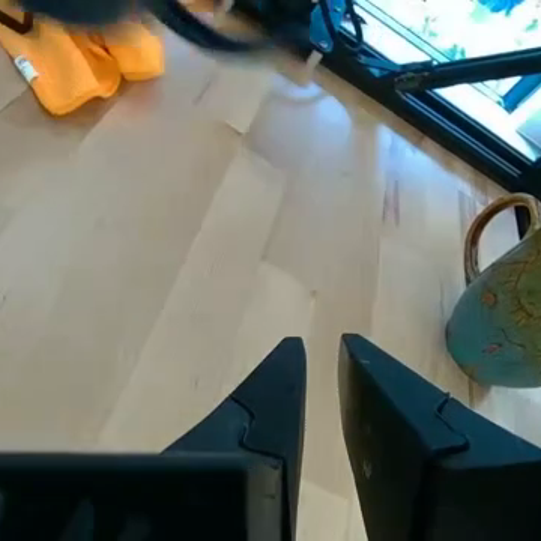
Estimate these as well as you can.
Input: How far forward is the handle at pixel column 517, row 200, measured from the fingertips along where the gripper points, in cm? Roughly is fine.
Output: Around 27 centimetres to go.
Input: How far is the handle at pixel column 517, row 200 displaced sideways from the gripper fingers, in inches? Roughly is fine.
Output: 7 inches right, roughly.
